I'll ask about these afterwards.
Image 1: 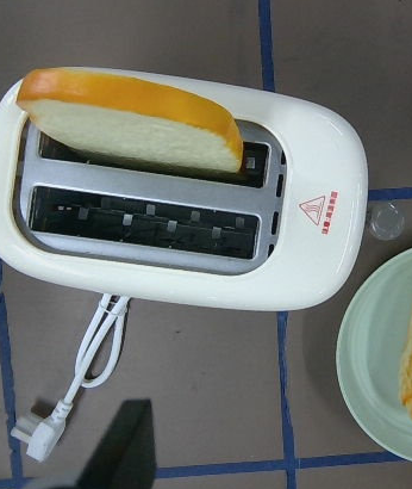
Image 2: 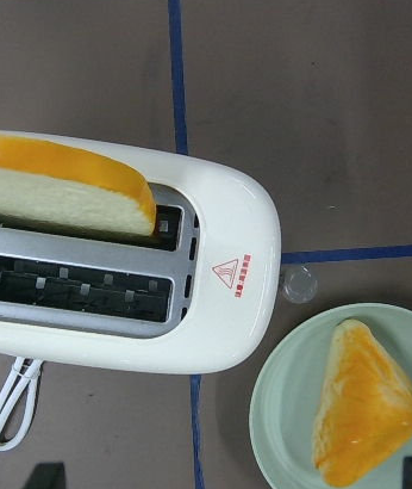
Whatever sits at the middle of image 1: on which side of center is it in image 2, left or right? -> left
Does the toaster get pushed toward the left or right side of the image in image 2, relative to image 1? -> left
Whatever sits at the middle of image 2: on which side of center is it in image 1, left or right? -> right
